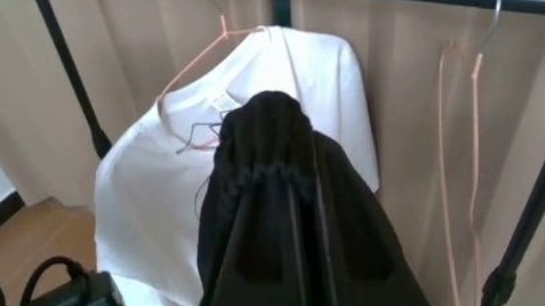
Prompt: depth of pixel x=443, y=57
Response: 62.4 centimetres.

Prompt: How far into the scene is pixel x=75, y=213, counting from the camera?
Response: 189.2 centimetres.

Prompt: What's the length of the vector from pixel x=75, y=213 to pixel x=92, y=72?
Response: 102.7 centimetres.

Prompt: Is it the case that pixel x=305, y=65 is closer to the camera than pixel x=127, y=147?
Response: No.

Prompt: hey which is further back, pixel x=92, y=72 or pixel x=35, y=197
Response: Pixel x=35, y=197.

